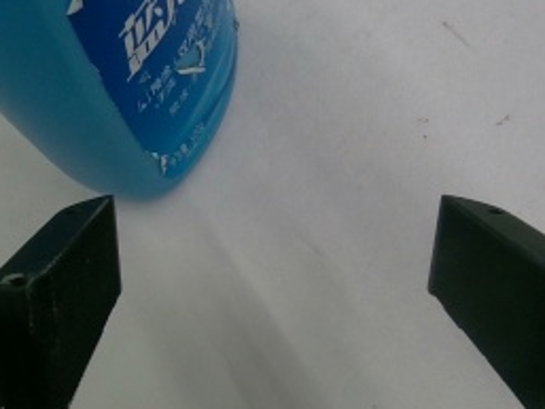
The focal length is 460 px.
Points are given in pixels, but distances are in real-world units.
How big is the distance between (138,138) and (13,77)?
0.037 metres

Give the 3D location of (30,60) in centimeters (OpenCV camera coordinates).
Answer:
(-4.5, -2.7, 8.2)

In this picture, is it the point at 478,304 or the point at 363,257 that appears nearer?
the point at 478,304

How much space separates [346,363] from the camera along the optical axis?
14.5cm

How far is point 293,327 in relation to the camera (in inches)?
5.83

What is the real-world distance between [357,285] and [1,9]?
12.3 cm

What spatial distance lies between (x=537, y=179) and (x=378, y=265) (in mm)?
64

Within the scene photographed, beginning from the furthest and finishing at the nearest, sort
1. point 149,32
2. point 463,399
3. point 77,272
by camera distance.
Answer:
point 463,399 > point 149,32 > point 77,272

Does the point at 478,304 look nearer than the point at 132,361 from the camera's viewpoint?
Yes

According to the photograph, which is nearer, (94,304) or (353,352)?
(94,304)

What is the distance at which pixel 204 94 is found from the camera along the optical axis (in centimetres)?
14.0

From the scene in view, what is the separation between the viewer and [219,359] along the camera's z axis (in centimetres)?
14.5

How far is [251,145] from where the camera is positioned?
0.168m

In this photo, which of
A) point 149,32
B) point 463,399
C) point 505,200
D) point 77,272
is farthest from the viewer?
point 505,200

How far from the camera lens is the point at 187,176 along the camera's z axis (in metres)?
0.164

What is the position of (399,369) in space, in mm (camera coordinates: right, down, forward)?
(38, 50, 145)

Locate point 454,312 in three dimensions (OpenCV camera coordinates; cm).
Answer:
(3.8, 2.2, 9.9)

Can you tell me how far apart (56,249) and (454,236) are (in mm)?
77

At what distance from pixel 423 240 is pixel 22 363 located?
12.7cm

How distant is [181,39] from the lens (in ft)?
0.373

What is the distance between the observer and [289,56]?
18.0cm

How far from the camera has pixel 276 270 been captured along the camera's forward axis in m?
0.154
